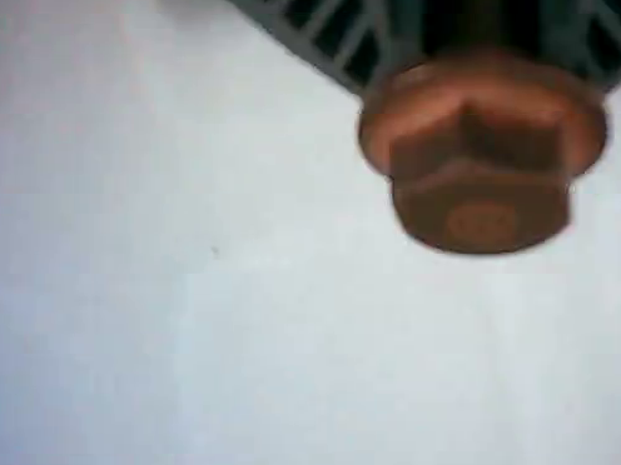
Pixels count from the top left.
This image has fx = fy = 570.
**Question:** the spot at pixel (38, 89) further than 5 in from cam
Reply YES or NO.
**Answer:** YES

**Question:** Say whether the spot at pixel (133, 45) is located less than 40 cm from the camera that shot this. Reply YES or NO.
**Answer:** YES

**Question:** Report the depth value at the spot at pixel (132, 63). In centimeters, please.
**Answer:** Looks like 17.9 cm.

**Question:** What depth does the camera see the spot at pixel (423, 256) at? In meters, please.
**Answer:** Its depth is about 0.203 m.

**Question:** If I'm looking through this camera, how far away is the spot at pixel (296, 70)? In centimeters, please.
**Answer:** Close to 18.0 cm.

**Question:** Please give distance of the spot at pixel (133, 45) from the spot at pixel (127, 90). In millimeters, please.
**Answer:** Roughly 14 mm.

